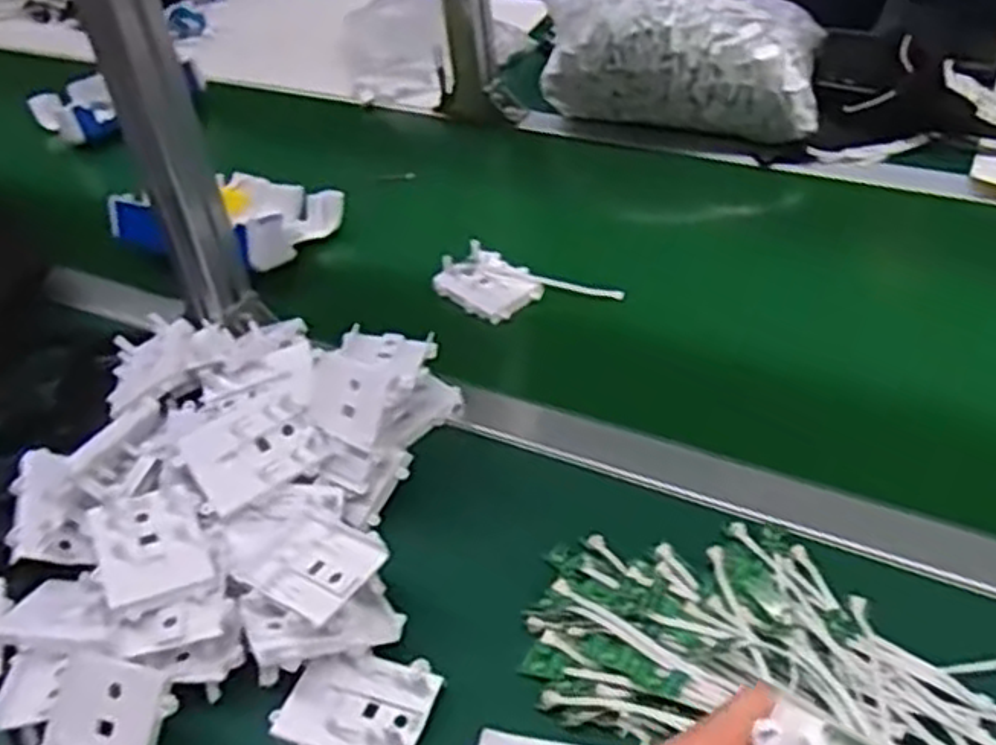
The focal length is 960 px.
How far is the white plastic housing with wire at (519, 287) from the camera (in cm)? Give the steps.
Opposite edges: (469, 247), (624, 299)
True span ≈ 14.6 cm
Apparent span = √((624 − 469)² + (299 − 247)²) = 163 px
Distance from the camera = focal length × true span ÷ apparent span = 960 × 14.6 ÷ 163 = 86.0 cm
